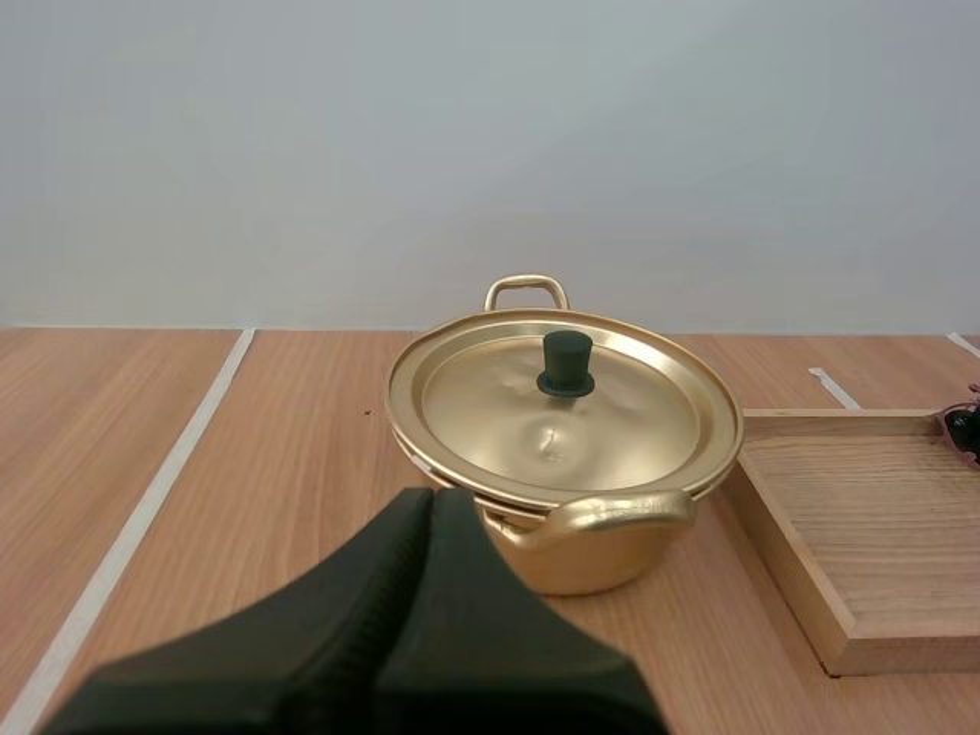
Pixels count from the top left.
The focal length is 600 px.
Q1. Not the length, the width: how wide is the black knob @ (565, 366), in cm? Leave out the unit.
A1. 2.0

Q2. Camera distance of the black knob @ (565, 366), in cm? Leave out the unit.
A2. 27.3

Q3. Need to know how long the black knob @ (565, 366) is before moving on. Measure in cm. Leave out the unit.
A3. 3.1

